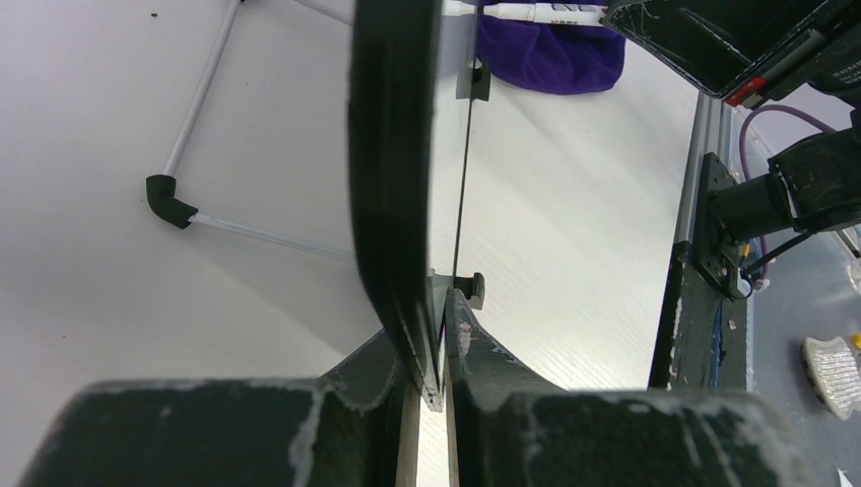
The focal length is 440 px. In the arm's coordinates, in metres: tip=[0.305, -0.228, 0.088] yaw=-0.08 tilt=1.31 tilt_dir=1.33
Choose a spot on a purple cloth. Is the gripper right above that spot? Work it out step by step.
Purple cloth: pixel (560, 60)
Spot straight below the gripper: (344, 339)
Offset right in the image ≈ 0.182 m
Offset up in the image ≈ 0.265 m
Image right, in the arm's axes = (cos(yaw), sin(yaw)) = (cos(-0.08), sin(-0.08)) = (0.997, -0.080)
Image up, in the arm's axes = (-sin(yaw), cos(yaw)) = (0.080, 0.997)
Move = offset right × image right + offset up × image up = 0.182 × (0.997, -0.080) + 0.265 × (0.080, 0.997) = (0.203, 0.250) m
Target = tip + move = (0.305, -0.228) + (0.203, 0.250) = (0.508, 0.022) m
Distance to move = √(0.203² + 0.250²) = 0.322 m
Lined up (within 0.02 m)? 0.322 ≥ 0.02, so no
